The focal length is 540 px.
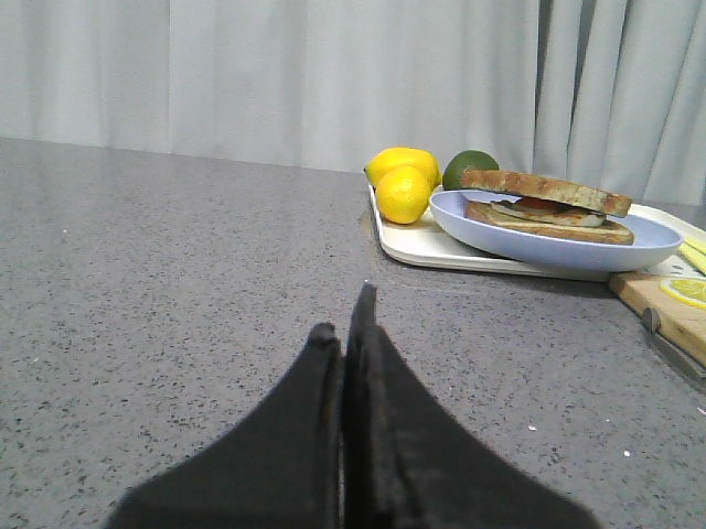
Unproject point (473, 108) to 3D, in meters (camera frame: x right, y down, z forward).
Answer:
(0.171, -0.188, 0.775)

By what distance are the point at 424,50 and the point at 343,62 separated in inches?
4.36

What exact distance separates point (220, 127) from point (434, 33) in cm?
32.0

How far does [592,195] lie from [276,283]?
29.3cm

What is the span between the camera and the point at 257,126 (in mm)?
764

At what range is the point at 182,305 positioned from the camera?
13.79 inches

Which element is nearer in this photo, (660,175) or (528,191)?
(528,191)

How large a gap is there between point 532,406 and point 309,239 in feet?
0.861

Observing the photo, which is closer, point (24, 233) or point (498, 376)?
point (498, 376)

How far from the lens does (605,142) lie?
0.803m

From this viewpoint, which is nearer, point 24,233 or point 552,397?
point 552,397

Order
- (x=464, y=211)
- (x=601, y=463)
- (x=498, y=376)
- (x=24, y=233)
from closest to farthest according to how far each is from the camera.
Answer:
(x=601, y=463), (x=498, y=376), (x=24, y=233), (x=464, y=211)

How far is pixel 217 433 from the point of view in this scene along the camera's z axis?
24.0 centimetres

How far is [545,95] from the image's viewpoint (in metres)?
0.764

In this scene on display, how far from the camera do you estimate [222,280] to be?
39.2 centimetres

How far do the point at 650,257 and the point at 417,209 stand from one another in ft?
0.676

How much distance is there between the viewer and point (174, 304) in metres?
0.351

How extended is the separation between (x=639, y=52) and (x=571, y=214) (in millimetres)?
398

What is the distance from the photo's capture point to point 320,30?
72.5cm

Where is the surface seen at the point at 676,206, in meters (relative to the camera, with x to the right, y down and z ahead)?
(0.484, -0.050, 0.818)

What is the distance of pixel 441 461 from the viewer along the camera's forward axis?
6.6cm

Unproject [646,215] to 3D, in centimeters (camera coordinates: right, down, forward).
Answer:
(37.7, -3.2, 70.1)

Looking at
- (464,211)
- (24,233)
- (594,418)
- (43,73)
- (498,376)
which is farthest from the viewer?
(43,73)
